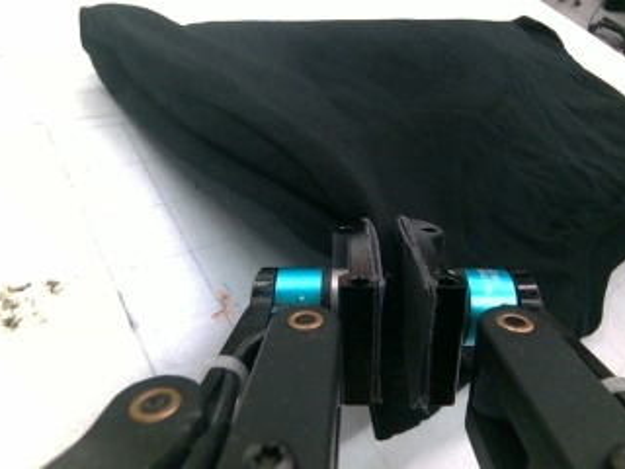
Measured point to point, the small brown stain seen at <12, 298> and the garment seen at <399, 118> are 0.18 m apart.
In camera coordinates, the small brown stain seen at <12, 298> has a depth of 0.13 m.
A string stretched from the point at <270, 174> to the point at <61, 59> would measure 0.13 m.
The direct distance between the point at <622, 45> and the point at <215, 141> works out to 3.85 m.
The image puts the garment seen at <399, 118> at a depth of 0.23 m.
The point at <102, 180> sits 0.16 m from the camera.
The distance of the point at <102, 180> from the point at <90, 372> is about 0.07 m.
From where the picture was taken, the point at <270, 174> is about 0.14 m away.
